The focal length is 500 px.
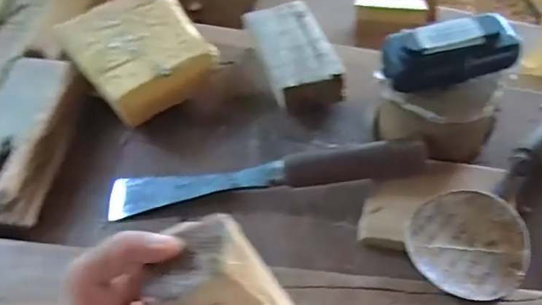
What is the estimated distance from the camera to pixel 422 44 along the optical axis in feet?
1.238

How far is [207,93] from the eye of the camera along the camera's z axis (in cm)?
51.0

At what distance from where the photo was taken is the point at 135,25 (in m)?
0.525

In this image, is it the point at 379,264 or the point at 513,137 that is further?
the point at 513,137

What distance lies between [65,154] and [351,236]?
0.262m

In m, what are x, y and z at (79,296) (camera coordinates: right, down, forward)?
(-0.073, 0.057, 0.209)

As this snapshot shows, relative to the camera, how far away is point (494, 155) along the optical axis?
1.391ft

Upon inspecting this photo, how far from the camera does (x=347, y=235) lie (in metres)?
0.408

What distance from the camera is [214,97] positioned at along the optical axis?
1.679 feet

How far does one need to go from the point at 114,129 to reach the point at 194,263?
34.1cm

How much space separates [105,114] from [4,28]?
122 millimetres

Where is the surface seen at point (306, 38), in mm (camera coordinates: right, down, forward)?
(38, -108, 501)

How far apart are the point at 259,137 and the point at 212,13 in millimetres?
455

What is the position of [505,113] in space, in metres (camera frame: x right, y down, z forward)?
(0.224, -0.039, 0.456)

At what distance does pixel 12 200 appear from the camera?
17.47 inches

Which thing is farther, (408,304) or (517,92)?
(517,92)

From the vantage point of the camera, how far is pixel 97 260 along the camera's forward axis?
0.684 ft

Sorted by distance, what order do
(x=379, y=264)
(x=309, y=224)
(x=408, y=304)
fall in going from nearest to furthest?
1. (x=408, y=304)
2. (x=379, y=264)
3. (x=309, y=224)

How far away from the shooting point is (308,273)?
0.366m

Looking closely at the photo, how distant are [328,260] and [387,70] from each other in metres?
0.158

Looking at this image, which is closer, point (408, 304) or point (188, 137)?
point (408, 304)

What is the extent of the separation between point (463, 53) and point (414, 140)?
77 mm

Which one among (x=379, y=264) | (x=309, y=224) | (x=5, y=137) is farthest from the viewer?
(x=5, y=137)
